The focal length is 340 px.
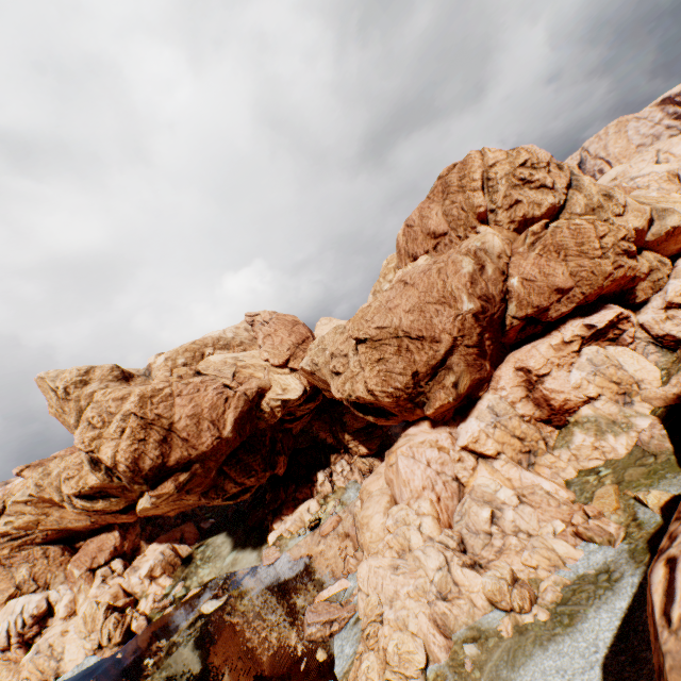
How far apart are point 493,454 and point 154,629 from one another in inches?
2355

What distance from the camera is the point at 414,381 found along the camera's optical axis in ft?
118

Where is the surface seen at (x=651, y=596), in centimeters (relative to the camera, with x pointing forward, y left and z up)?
(624, -570, -469)

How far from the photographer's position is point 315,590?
131ft

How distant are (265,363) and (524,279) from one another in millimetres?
43101

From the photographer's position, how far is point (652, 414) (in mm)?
32656

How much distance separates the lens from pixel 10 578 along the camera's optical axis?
217 feet

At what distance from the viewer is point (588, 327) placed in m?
36.3

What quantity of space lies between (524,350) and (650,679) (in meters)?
28.5

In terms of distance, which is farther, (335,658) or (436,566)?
(335,658)

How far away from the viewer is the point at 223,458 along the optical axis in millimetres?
53531

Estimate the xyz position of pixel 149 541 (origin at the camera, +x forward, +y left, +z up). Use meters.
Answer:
(75.44, 42.32, -44.44)

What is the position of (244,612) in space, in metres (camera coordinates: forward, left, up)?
(43.97, 12.43, -35.11)

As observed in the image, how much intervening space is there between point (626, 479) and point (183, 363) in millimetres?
61727

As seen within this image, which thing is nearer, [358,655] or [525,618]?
[525,618]

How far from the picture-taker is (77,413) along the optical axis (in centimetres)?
5053

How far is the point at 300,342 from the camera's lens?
66000mm

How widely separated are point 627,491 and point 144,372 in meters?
68.3

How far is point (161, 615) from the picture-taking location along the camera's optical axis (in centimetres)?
5816

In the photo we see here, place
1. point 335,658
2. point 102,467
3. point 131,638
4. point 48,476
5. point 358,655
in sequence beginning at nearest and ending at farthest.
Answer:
point 358,655 < point 335,658 < point 102,467 < point 131,638 < point 48,476

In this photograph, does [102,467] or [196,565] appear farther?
[196,565]

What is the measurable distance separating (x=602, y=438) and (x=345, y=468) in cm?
4638

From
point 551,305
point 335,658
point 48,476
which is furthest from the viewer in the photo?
point 48,476
